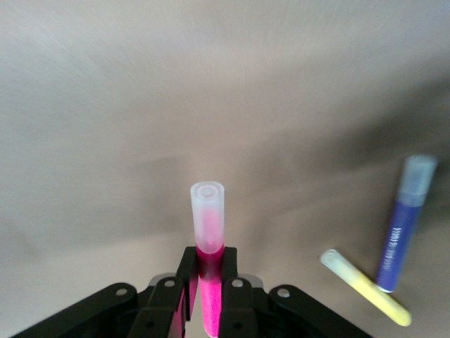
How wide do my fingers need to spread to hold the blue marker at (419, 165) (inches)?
Just about 0.7 in.
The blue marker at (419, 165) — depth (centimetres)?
Depth: 18.6 cm.
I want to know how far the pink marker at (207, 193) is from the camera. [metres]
Around 0.129 m.
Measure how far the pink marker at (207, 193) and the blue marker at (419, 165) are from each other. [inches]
Close to 6.0 in.
